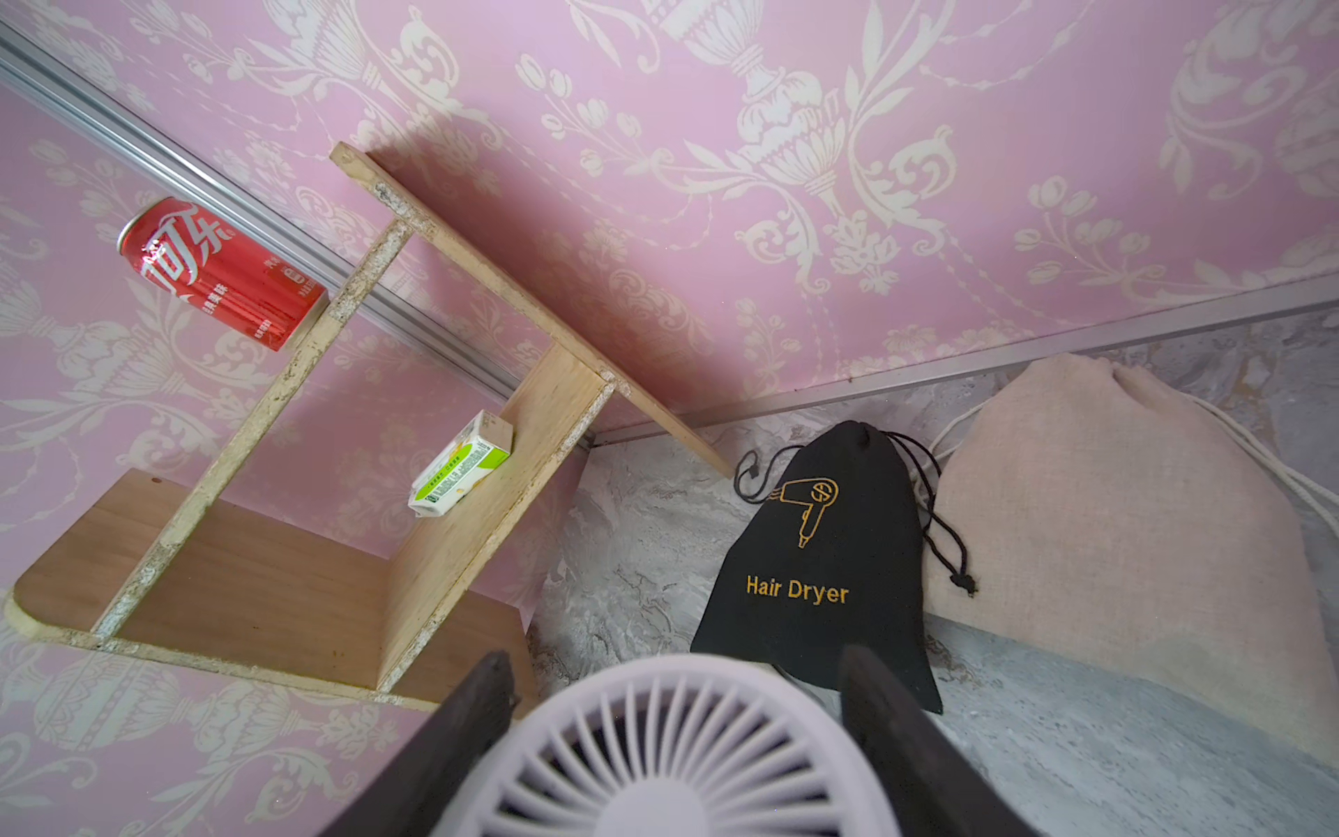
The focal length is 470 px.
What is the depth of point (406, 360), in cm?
70.6
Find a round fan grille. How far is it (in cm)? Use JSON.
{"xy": [685, 745], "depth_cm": 7.2}
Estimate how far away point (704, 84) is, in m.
0.338
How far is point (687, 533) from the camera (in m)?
0.597
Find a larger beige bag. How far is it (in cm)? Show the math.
Position in the image: (1132, 536)
Endpoints: (1120, 672), (1216, 421)
Span in the image = √((1216 - 1120)² + (672 - 421)²) = 269 px
Physical span ≈ 15.1 cm
Distance from the camera = focal length · physical span / span in the image = 470 · 15.1 / 269 = 26.4 cm
